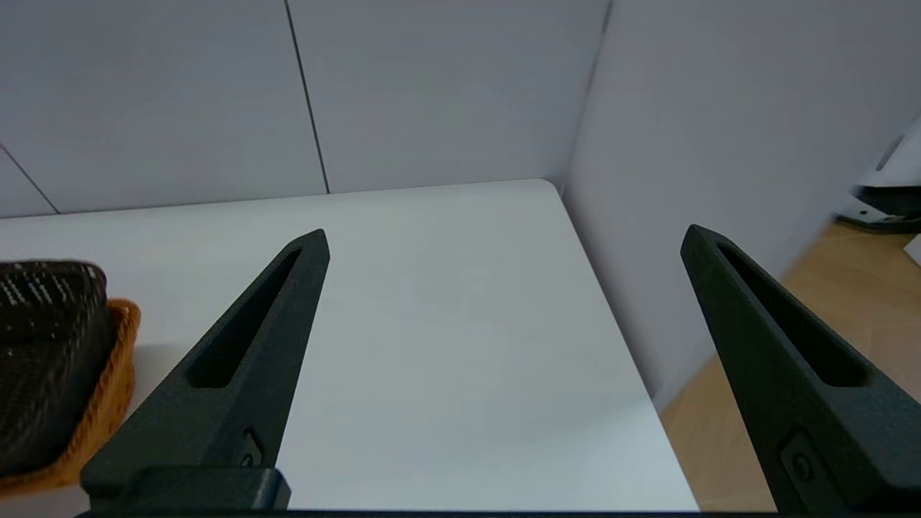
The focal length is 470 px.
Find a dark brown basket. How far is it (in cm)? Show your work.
Pixel: (55, 319)
Endpoints: (57, 262), (57, 457)
Span in pixels = 457 − 262 = 195 px
True span ≈ 18.6 cm
Distance from the camera = focal length × true span / span in pixels = 470 × 18.6 / 195 = 44.8 cm
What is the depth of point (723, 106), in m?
0.43
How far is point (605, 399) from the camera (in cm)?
54.0
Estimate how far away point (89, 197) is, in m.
0.72
